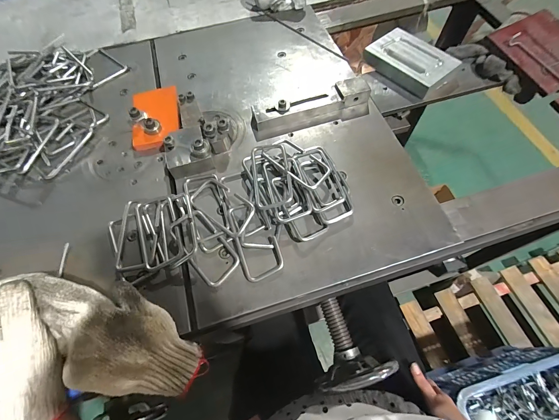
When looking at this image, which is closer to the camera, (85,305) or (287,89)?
(85,305)

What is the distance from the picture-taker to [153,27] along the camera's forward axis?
2.015 ft

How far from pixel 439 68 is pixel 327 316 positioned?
0.475 metres

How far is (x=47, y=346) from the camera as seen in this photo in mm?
273

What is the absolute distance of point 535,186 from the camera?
42.9 centimetres

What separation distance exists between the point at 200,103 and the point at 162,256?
291 mm

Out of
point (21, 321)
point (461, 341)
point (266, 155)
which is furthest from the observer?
point (461, 341)

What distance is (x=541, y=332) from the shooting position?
3.373ft

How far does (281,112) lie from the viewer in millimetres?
449

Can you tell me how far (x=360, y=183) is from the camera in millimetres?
407

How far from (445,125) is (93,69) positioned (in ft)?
4.639

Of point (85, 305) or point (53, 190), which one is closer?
point (85, 305)

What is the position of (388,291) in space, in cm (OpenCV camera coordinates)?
(24.3, 18.1, 61.5)

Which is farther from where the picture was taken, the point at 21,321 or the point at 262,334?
the point at 262,334

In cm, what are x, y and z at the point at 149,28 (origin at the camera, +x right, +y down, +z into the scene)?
(-29.1, -40.5, 61.4)

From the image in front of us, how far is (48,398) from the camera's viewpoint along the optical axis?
10.83 inches

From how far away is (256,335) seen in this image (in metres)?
0.577

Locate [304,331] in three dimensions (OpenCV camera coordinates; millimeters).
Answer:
(55, 268, 607)

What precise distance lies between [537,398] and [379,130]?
0.941 metres

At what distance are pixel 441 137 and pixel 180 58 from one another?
1.308 m

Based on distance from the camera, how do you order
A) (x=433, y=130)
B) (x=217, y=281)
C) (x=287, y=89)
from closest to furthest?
(x=217, y=281)
(x=287, y=89)
(x=433, y=130)

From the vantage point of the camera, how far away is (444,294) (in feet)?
3.427

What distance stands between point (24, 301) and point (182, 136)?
0.275 meters
